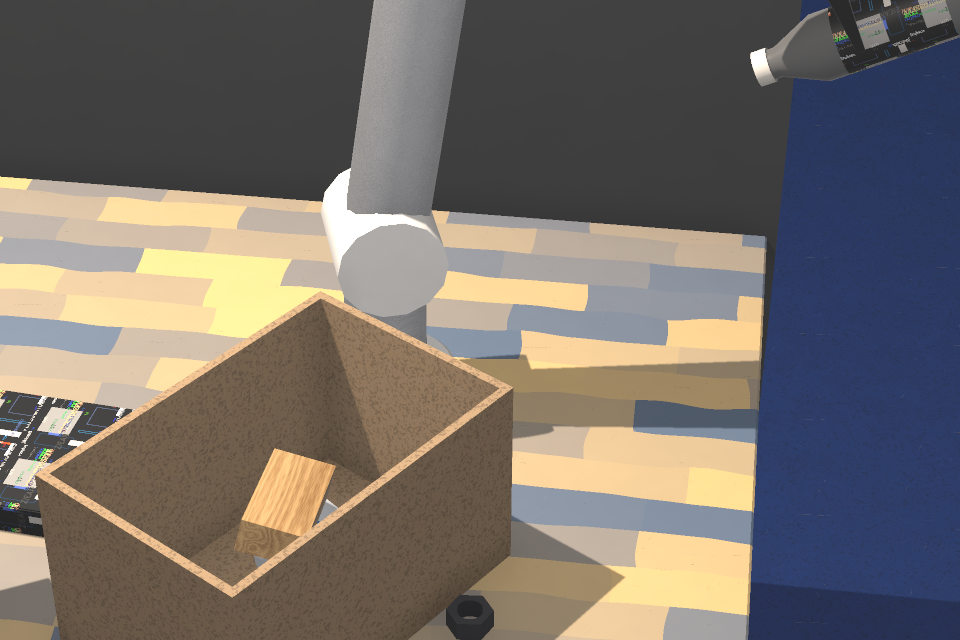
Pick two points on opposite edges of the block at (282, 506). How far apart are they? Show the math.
Actual size ≈ 5.2 cm
Edges: (253, 495), (317, 520)
Size in the image = √((317 − 253)² + (520 − 495)²) = 69 px
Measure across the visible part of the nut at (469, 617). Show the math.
Actual size ≈ 3.6 cm
Edges: (446, 617), (493, 617)
Size in the image = 493 − 446 = 47 px
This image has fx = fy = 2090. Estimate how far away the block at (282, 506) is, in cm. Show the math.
Depth = focal length × actual size ÷ size in the image = 2090 × 5.2 ÷ 69 = 157.5 cm
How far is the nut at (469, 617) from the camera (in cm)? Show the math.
Depth = focal length × actual size ÷ size in the image = 2090 × 3.6 ÷ 47 = 160.1 cm
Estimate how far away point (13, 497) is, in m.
1.70
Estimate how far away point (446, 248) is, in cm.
204.3
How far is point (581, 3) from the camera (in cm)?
194.3
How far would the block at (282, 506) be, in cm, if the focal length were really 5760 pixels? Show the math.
Depth = focal length × actual size ÷ size in the image = 5760 × 5.2 ÷ 69 = 434.1 cm
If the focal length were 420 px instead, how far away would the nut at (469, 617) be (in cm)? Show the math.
Depth = focal length × actual size ÷ size in the image = 420 × 3.6 ÷ 47 = 32.2 cm
